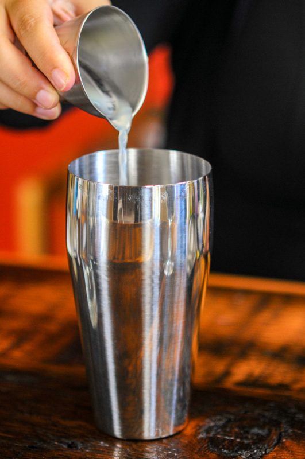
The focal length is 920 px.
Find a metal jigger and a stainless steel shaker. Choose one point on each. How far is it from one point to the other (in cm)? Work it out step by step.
Metal jigger: pixel (105, 61), depth ≈ 55.1 cm
Stainless steel shaker: pixel (140, 282), depth ≈ 48.1 cm
Difference across the image ≈ 13.0 cm
Depth difference = 55.1 - 48.1 = 7.0 cm
Distance = √(difference across the image² + depth difference²) = √(13.0² + 7.0²) = 14.8 cm
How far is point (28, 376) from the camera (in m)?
0.552
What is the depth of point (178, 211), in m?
0.475
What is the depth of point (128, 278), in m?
0.480
